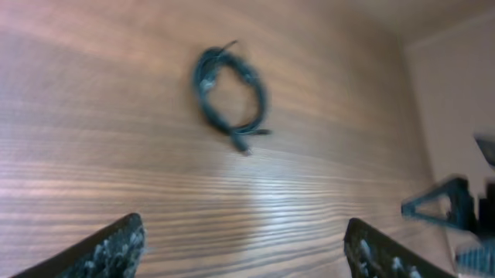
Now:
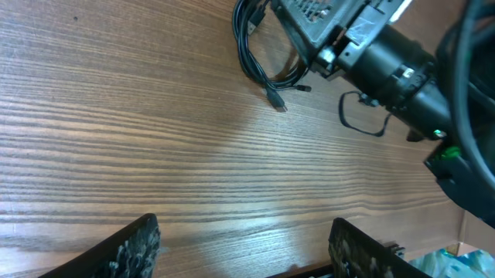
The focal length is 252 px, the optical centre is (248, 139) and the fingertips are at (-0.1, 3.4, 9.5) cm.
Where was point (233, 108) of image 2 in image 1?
[201, 156]
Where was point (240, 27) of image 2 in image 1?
[200, 84]
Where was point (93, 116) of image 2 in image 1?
[59, 172]
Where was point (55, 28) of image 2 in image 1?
[26, 94]
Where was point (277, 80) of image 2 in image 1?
[239, 127]
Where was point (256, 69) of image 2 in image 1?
[218, 117]
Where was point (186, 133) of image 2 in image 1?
[157, 183]
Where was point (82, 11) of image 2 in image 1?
[53, 80]
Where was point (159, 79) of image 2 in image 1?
[127, 133]
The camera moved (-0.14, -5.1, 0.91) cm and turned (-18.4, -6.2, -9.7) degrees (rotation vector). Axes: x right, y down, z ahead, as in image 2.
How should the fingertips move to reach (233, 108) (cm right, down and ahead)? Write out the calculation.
Match in image 1: (201, 156)
Lens distortion: small
Without the rotation = (201, 156) rotated by (18.4, 6.2, 9.7) degrees = (232, 68)
Disparity in y = 68 - 108 = -40 px
Pixels from centre = 68 - 139 = -71 px
Depth = (focal length * move down - pixels from centre * move ahead) / disparity = (252 * (-5.1) - (-71) * 0.91) / (-40) = (-1285.2 - (-64.61)) / (-40) = -1220.59 / (-40) = 30.5 cm
Right of the camera = (x - centre x) * depth / focal length = (233 - 248) * 30.5 / 252 = -1.8 cm
Down from the camera = (y - centre y) * depth / focal length = (108 - 139) * 30.5 / 252 = -3.8 cm
Offset = (right, down, depth) - fingertips = (-1.8, -3.8, 30.5) - (-0.1, 3.4, 9.5) = (-1.7, -7.2, 21.0) cm
Would the fingertips close on that exact spot? no
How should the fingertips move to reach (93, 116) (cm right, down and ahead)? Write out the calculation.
Match in image 1: (59, 172)
Lens distortion: small
Without the rotation = (59, 172) rotated by (18.4, 6.2, 9.7) degrees = (98, 62)
Disparity in y = 62 - 116 = -54 px
Pixels from centre = 62 - 139 = -77 px
Depth = (focal length * move down - pixels from centre * move ahead) / disparity = (252 * (-5.1) - (-77) * 0.91) / (-54) = (-1285.2 - (-70.07)) / (-54) = -1215.13 / (-54) = 22.5 cm
Right of the camera ≈ -14.0 cm
Down from the camera ≈ -2.1 cm
Offset = (right, down, depth) - fingertips = (-14.0, -2.1, 22.5) - (-0.1, 3.4, 9.5) = (-13.9, -5.5, 13.0) cm
Would the fingertips close on that exact spot? no
